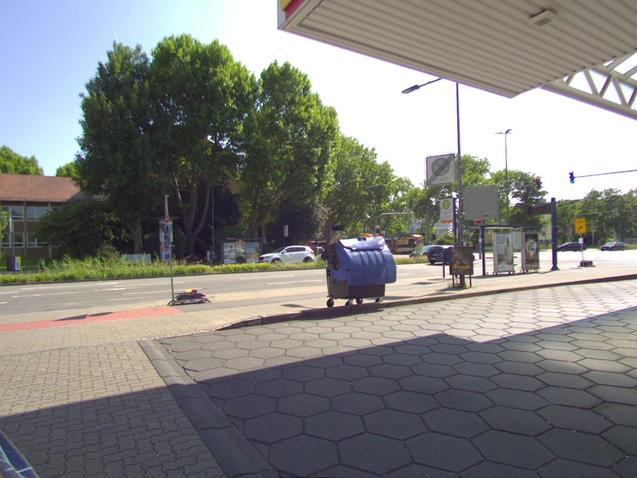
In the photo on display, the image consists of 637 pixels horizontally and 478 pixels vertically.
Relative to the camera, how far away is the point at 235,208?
48.5 m

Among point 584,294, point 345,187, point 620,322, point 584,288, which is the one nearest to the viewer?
point 620,322

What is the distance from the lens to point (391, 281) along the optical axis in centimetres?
882

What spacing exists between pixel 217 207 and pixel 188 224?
526 cm

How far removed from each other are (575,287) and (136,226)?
35246 mm

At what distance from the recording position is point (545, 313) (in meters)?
7.65

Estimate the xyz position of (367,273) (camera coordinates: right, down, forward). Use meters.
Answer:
(1.03, 0.70, 8.43)

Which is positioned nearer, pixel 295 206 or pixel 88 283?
pixel 88 283

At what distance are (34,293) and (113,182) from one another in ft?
58.7

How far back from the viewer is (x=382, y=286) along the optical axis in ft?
28.9

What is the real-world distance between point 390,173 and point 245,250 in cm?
3770

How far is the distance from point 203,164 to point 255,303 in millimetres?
28133

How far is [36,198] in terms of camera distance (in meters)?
55.7

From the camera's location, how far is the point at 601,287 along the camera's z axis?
1148cm

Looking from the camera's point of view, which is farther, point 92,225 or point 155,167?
point 92,225

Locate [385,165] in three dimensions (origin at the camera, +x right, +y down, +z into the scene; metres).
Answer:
(10.71, -11.48, 63.90)

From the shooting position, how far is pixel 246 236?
134 ft

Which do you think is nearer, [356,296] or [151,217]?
[356,296]

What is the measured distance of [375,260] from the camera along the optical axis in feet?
28.2

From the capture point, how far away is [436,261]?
30.5 meters

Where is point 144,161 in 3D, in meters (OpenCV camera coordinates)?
(-14.50, -6.30, 32.62)

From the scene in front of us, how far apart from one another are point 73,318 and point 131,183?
2684 centimetres

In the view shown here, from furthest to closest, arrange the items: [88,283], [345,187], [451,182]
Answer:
1. [345,187]
2. [88,283]
3. [451,182]
